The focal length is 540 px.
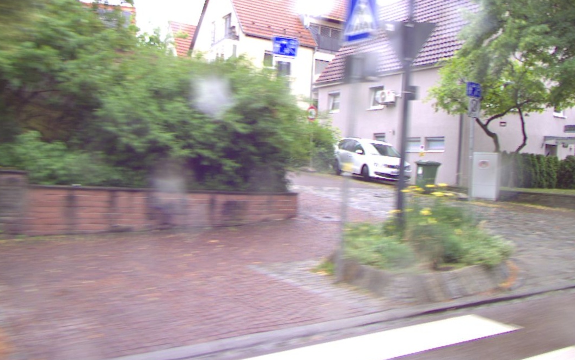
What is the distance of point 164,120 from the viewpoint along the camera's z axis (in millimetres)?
9255

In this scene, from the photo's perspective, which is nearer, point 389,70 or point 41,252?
point 41,252

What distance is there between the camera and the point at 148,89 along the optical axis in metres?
9.59

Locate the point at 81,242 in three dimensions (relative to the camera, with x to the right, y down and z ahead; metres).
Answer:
(-3.26, 0.95, 8.21)

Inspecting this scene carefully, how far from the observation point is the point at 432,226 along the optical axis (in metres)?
6.58

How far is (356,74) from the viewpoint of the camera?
633 centimetres

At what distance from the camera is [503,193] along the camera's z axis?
59.2 ft

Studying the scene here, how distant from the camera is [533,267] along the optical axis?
27.0ft

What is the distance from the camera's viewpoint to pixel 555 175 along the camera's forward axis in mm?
23260

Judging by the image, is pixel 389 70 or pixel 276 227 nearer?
pixel 276 227

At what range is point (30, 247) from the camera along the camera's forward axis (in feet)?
24.5

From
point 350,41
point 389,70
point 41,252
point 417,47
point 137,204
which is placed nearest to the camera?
point 350,41

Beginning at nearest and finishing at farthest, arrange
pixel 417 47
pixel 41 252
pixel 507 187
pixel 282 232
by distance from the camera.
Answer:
pixel 41 252, pixel 417 47, pixel 282 232, pixel 507 187

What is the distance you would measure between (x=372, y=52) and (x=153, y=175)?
5081 millimetres

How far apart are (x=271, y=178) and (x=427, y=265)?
545 cm

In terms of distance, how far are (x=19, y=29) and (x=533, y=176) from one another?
848 inches

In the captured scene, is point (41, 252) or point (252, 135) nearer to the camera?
point (41, 252)

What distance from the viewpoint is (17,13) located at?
471cm

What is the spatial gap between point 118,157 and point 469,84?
11516 millimetres

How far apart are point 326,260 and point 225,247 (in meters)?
1.95

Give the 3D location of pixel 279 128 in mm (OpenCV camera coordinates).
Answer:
(-169, -938, 10118)

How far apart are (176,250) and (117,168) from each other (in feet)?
7.86

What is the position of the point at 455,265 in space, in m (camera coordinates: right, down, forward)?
(2.03, 1.00, 6.89)
